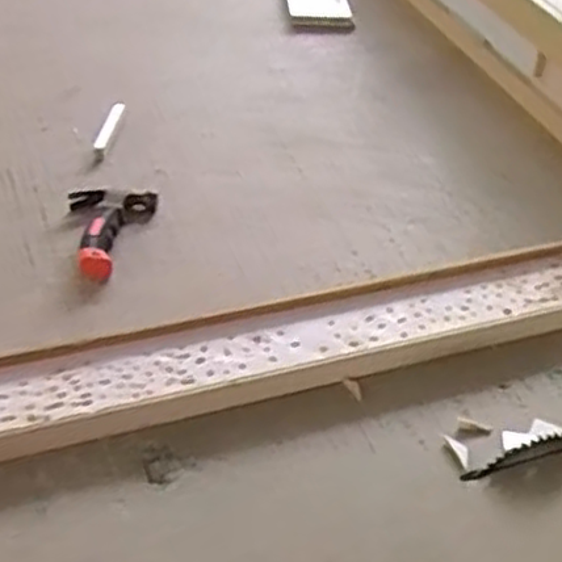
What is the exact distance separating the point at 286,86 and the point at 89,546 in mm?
780

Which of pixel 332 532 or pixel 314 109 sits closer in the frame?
pixel 332 532

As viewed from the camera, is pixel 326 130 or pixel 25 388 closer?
pixel 25 388

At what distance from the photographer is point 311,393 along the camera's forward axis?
892 mm

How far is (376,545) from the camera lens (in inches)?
29.81

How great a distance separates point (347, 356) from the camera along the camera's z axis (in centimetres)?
90.7

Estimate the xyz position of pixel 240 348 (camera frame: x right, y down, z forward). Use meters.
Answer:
(-0.040, 0.068, 0.908)

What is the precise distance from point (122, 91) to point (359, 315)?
1.750 ft

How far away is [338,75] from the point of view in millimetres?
1370

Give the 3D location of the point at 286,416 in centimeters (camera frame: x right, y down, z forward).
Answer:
(0.6, 13.4, 88.1)

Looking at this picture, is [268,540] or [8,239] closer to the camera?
[268,540]

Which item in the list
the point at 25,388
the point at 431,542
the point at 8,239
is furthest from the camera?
the point at 8,239

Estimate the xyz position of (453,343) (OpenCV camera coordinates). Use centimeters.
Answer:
(18.0, 6.5, 92.2)

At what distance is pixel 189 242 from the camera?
106.2cm

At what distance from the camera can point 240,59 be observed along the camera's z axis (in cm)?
136.2

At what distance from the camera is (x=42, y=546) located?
0.753 meters

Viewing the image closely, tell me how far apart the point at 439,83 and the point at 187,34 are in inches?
15.80

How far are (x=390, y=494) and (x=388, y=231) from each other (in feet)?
1.303

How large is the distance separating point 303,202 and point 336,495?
449 mm

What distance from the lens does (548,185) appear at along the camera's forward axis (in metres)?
1.158

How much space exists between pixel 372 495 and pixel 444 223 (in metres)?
0.424

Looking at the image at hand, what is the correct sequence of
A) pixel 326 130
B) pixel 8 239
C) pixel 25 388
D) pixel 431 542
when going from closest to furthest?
pixel 431 542 → pixel 25 388 → pixel 8 239 → pixel 326 130

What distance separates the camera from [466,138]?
1.229m
